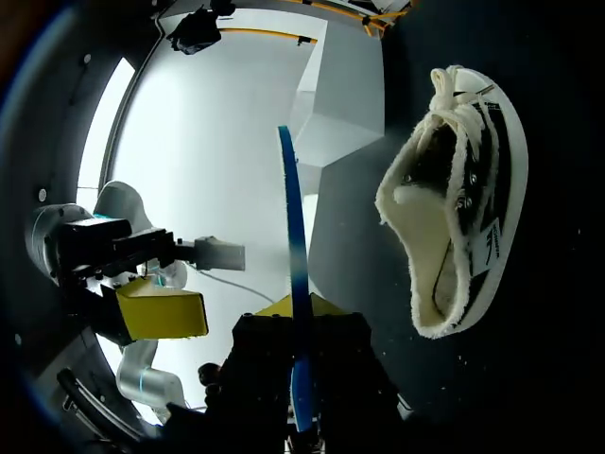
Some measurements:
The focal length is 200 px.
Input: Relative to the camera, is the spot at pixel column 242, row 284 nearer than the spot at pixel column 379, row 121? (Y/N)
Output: N
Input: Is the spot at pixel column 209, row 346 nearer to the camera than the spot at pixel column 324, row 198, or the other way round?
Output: It looks like the spot at pixel column 324, row 198 is nearer.
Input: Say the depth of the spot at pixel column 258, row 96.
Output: I'd say 4.3 feet.
